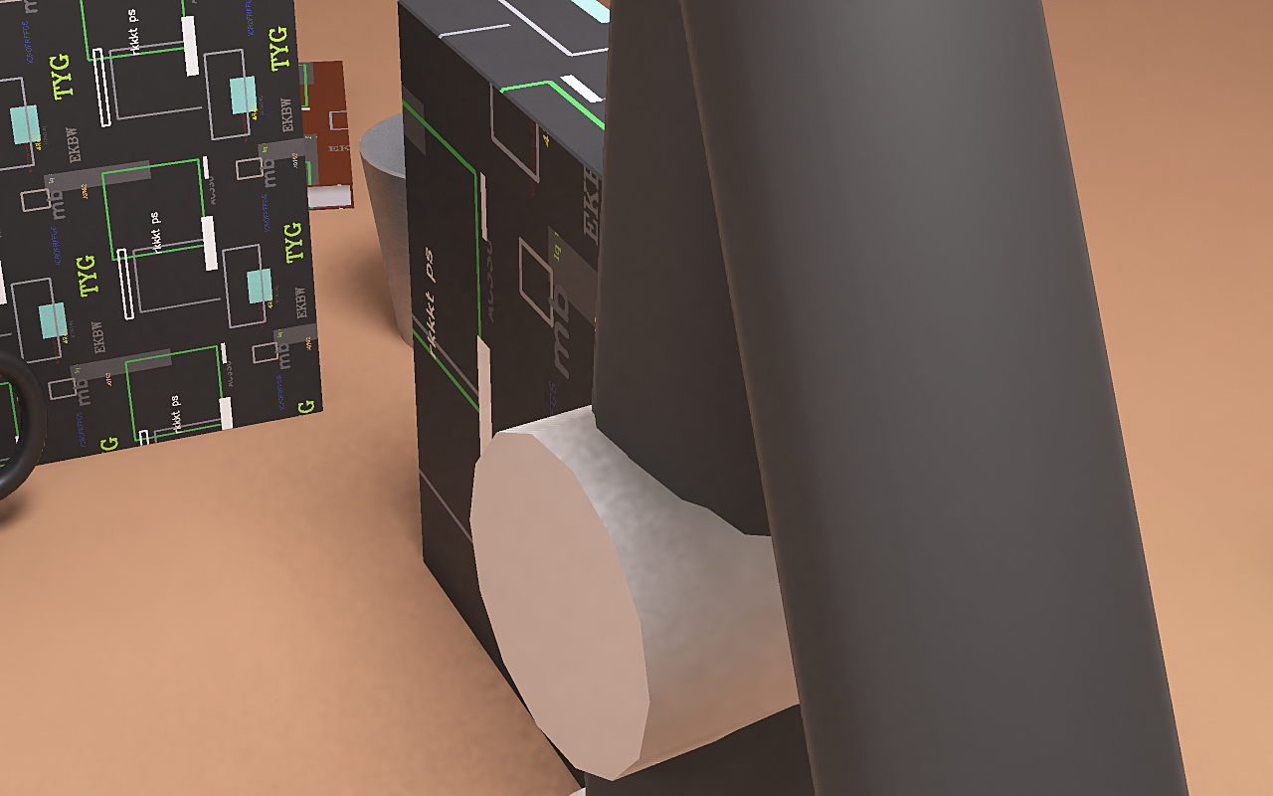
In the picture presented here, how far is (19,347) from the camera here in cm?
83.0

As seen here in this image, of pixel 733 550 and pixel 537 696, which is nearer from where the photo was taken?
pixel 733 550

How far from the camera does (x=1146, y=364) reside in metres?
0.944

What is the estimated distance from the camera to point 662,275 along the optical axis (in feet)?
1.534

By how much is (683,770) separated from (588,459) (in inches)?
3.65

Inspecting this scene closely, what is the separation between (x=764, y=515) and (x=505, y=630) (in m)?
0.092

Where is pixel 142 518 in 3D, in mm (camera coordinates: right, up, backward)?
(-193, -47, -825)

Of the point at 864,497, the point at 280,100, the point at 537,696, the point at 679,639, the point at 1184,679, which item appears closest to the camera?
the point at 864,497

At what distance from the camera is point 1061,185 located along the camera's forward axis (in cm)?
39.2

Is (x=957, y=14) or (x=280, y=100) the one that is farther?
(x=280, y=100)

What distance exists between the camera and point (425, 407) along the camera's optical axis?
2.484 feet

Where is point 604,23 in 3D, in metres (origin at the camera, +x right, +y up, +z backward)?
(-0.010, 0.119, -0.673)

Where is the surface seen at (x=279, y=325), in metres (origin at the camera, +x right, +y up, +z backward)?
(-0.147, 0.030, -0.871)

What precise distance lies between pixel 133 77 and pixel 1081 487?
515 millimetres

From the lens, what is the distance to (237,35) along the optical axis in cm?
80.5

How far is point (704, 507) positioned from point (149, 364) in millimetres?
421

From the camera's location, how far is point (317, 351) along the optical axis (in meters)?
0.883

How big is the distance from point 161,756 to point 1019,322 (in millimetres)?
416

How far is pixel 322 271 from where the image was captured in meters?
1.014

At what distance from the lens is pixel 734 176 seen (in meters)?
0.398

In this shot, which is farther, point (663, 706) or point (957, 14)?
point (663, 706)

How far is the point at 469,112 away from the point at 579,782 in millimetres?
219

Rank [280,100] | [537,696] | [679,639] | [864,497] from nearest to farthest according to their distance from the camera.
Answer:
[864,497] → [679,639] → [537,696] → [280,100]
